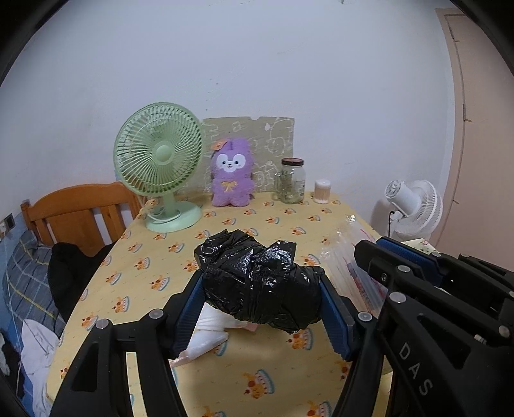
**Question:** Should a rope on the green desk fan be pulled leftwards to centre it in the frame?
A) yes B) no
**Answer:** B

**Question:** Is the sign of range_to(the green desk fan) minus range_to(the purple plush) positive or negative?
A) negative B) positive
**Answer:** A

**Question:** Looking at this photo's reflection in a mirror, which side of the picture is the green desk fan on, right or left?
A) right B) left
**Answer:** A

